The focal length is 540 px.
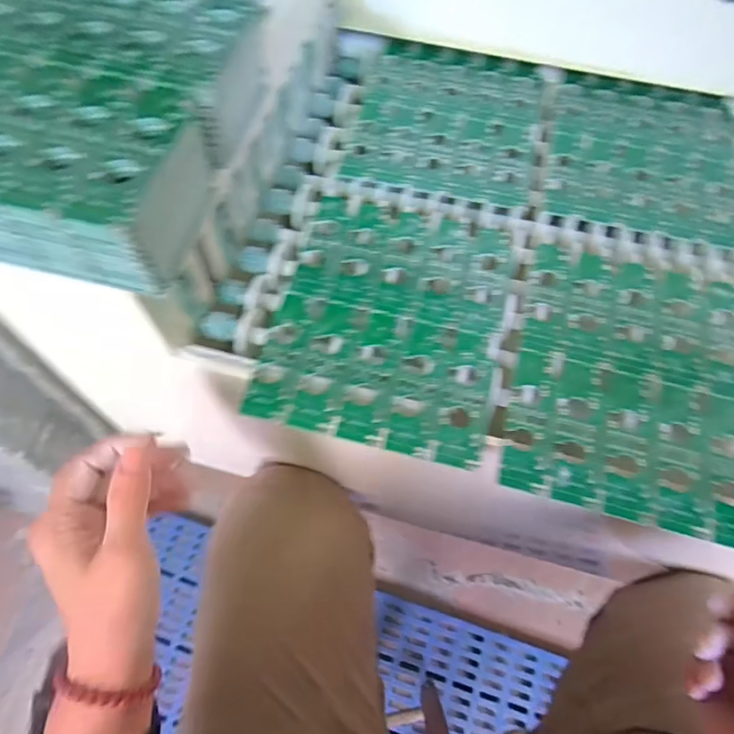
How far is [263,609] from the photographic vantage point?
0.472 metres

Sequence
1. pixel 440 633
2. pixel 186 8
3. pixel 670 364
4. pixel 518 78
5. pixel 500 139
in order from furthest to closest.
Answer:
pixel 440 633, pixel 518 78, pixel 500 139, pixel 670 364, pixel 186 8

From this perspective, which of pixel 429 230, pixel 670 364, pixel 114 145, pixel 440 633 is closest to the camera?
pixel 114 145

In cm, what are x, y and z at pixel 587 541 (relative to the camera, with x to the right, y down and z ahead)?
(22.9, 18.1, 56.2)

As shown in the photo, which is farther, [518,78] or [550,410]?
[518,78]

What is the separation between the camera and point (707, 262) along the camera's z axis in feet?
1.510

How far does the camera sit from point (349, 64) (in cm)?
58.7

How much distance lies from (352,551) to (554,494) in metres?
0.240

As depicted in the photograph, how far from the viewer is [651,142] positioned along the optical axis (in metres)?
0.519

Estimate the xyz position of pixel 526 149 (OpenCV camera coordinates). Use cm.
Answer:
(15.1, -20.6, 51.2)

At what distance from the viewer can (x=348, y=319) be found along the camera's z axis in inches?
16.20

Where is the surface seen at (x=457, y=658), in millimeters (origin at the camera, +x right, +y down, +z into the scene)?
(187, 603, 1121)

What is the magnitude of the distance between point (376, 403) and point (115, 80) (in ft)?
0.825

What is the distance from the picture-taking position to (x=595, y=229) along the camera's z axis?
486mm

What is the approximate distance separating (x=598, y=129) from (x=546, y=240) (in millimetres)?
156

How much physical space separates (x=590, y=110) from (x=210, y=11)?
1.248 ft

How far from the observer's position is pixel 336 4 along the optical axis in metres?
0.549

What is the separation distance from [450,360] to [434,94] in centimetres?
30.2

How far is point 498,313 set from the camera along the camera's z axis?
413 millimetres

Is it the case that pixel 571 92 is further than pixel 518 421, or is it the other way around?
pixel 571 92

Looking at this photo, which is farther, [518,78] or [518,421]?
[518,78]

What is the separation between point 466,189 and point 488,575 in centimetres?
97.9

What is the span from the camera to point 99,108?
297mm
